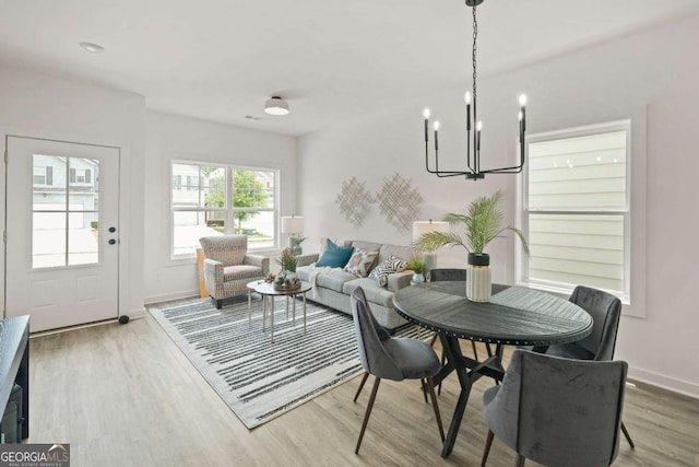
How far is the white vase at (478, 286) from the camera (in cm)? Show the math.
Edges: (478, 265), (478, 302)
Actual size ≈ 22.4 cm
Apparent size = 302 - 265 = 37 px
Focal length ≈ 330 px
Depth = focal length · actual size / apparent size = 330 · 22.4 / 37 = 199.8 cm
